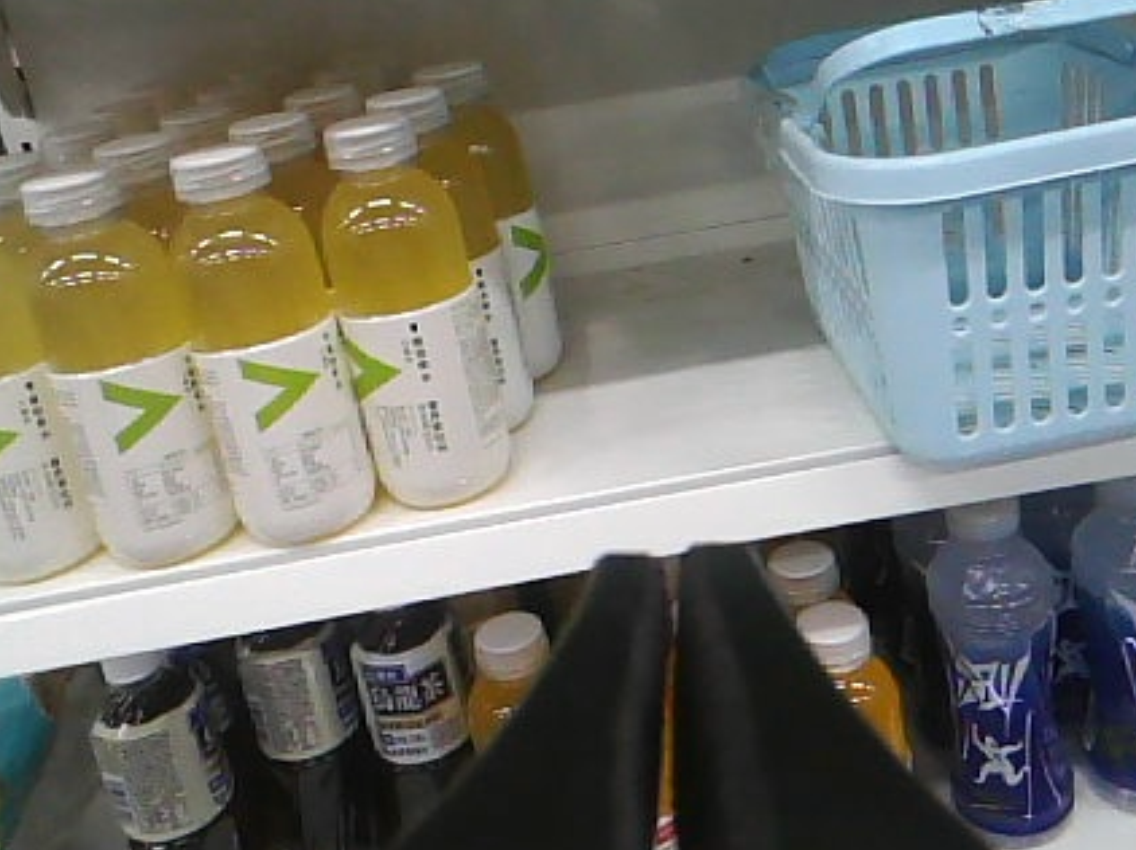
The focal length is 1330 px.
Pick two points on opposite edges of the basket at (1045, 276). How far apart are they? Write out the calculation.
True span ≈ 19.6 cm
Edges: (1000, 5), (1074, 443)
Span in pixels = sqrt((1074 - 1000)^2 + (443 - 5)^2) = 444 px
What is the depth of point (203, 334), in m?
0.592
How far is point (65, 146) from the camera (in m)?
0.701
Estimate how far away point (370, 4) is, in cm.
87.4
